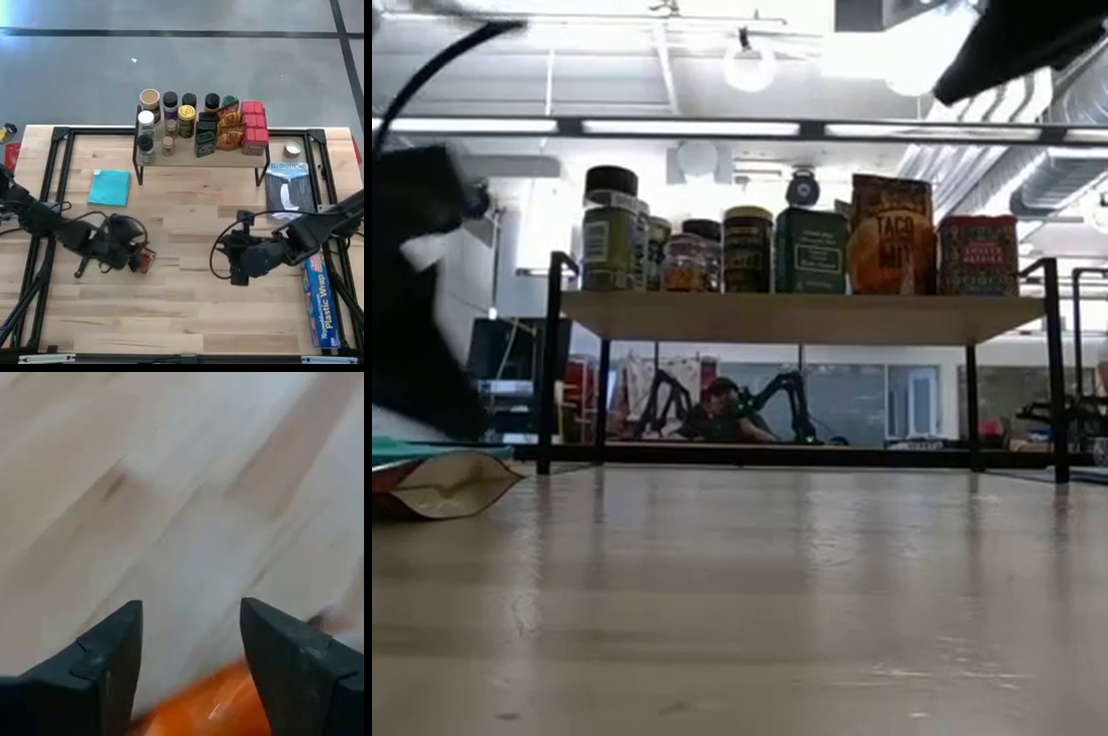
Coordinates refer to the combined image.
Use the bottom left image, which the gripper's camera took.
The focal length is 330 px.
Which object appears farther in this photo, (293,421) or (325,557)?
(293,421)

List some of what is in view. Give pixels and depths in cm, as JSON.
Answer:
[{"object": "orange packet", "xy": [221, 706], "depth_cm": 11.9}]

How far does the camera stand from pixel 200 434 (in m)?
0.188

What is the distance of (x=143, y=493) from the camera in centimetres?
16.5

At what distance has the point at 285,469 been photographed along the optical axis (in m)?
0.186

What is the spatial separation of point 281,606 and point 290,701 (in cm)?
7.8

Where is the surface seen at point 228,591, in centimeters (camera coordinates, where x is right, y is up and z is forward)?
(2.1, -1.7, 14.9)

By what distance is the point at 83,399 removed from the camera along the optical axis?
0.615 feet

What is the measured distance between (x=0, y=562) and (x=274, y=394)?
18.8 centimetres

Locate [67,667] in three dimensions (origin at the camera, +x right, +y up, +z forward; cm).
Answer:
(-2.2, -2.2, 6.1)

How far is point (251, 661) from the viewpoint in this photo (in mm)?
97

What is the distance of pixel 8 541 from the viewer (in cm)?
14.4

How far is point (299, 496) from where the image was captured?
0.179 m

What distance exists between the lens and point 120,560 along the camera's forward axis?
14.8 centimetres

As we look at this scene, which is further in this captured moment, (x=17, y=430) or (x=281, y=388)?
(x=281, y=388)

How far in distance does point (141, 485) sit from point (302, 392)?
0.130 m

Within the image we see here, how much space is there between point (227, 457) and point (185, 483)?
1.21 inches

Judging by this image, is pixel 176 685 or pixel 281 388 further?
pixel 281 388
